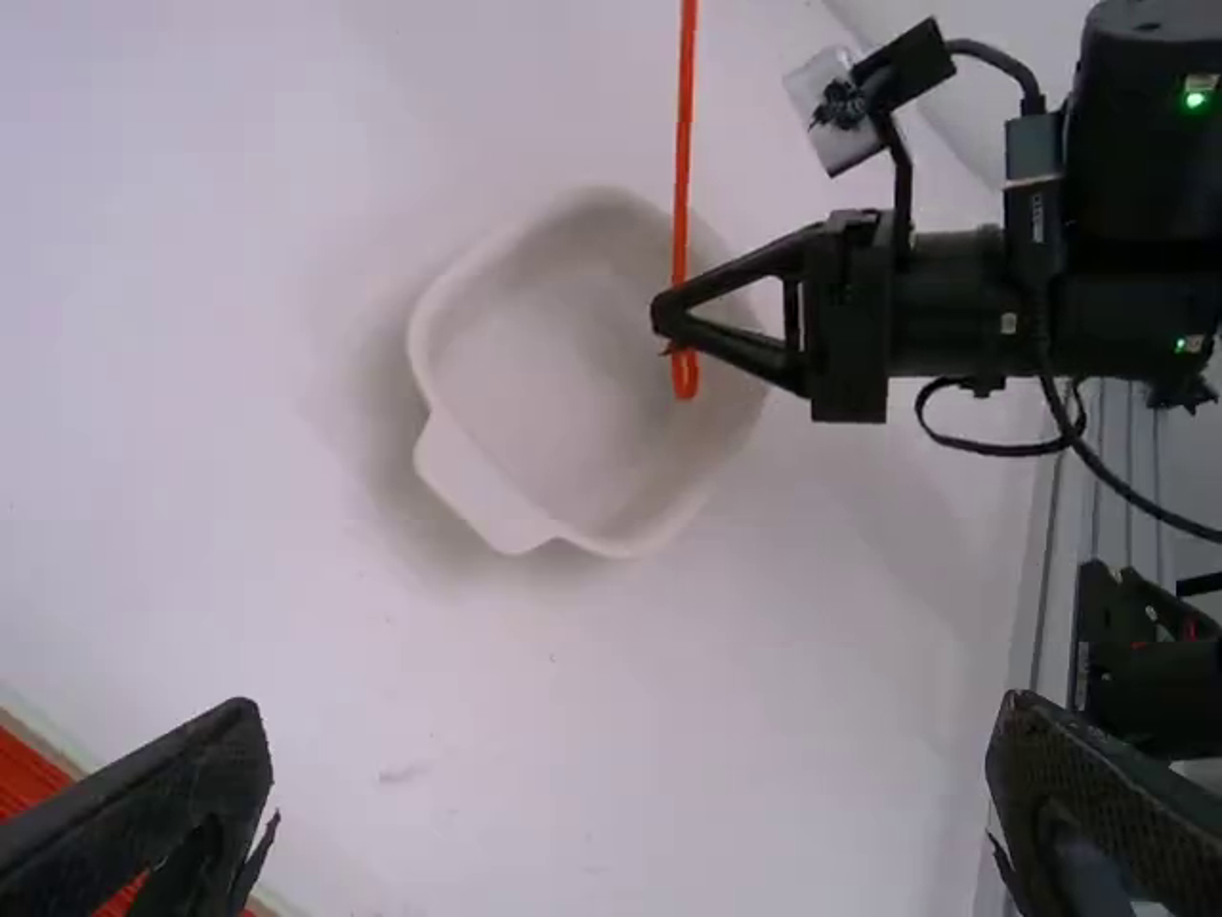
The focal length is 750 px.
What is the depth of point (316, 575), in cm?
26.9
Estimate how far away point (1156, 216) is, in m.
0.226
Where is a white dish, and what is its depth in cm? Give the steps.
Position in the image: (537, 409)
Edges: (482, 243), (658, 542)
Span in the image = √((658 - 482)² + (542 - 243)²) = 347 px
Actual span ≈ 15.2 cm
Depth = focal length · actual span / span in the image = 750 · 15.2 / 347 = 32.9 cm
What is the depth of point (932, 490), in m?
0.511
